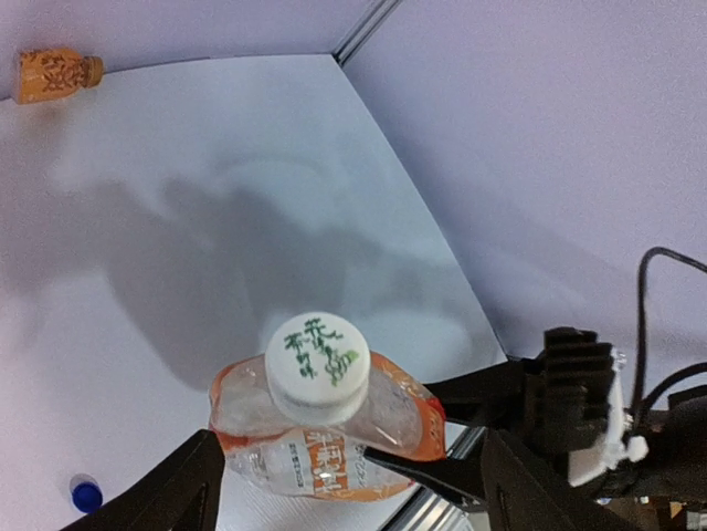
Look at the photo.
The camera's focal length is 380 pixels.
Tell me how far into the scene the small orange bottle at <54, 75> sits, measured from the camera.
a. 0.299m b. 0.153m
a.
When you look at this picture and think about how far things are from the camera, which would you say is nearer, pixel <123, 91> or pixel <509, 112>?
a. pixel <509, 112> b. pixel <123, 91>
b.
How far is pixel <155, 42> from where the picture was taken?
a. 0.414m b. 0.736m
a.
For this image, determine the depth of pixel <496, 105>.
a. 0.552m b. 1.120m
a.
Depth comparison between pixel <597, 416> and pixel <373, 147>: which is farther?
a. pixel <373, 147> b. pixel <597, 416>
a.
Straight-line distance, pixel <155, 42> to the small orange bottle at <54, 75>?
a. 0.162m b. 0.323m
a.
